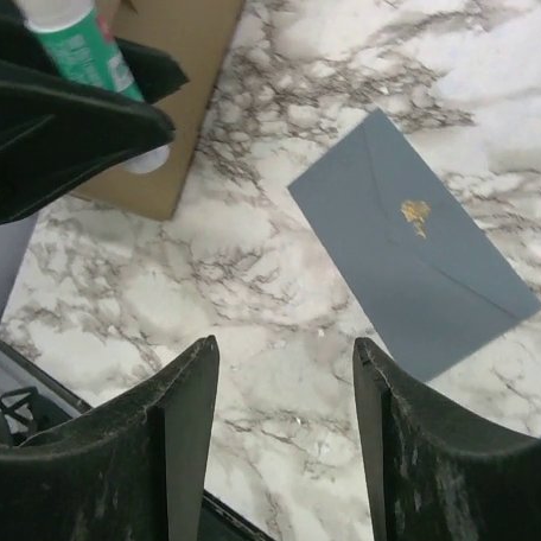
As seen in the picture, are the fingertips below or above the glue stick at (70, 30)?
In the picture, the fingertips are below the glue stick at (70, 30).
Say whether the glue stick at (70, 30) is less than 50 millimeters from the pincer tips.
no
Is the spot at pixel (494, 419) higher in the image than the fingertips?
No.
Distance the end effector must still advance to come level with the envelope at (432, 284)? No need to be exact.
Close to 153 millimeters.
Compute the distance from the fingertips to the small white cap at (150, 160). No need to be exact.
That's about 92 millimeters.
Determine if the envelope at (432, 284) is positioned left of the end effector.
no
